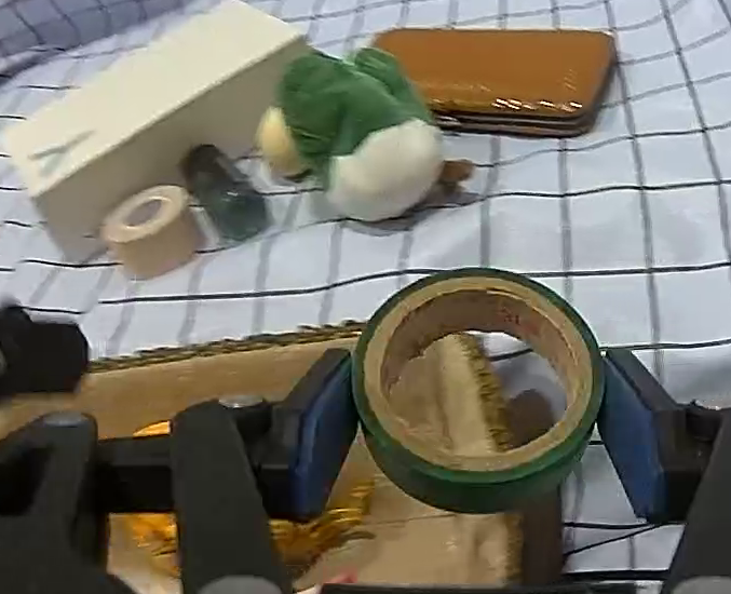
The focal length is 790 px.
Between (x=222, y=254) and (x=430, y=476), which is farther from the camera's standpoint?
(x=222, y=254)

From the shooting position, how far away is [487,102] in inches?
15.94

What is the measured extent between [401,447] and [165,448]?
4.2cm

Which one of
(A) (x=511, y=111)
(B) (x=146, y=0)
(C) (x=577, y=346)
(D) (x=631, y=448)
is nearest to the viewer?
(D) (x=631, y=448)

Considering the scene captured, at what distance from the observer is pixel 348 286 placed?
35.4 cm

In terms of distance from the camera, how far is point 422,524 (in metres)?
0.349

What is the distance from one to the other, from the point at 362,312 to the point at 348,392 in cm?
21.5

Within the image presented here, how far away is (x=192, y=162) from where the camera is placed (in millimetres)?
436

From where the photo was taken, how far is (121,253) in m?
0.403

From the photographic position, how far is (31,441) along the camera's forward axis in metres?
0.090

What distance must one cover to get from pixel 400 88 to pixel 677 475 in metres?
0.295

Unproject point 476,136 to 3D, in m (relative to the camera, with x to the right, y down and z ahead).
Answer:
(0.059, -0.085, 0.417)

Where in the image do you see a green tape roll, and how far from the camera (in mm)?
(478, 401), 279 mm

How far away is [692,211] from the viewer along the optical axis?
330mm

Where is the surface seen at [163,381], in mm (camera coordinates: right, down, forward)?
(-88, 38, 344)

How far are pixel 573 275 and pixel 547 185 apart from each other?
0.050 metres

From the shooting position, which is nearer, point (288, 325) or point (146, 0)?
point (288, 325)

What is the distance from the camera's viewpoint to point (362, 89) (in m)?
0.346
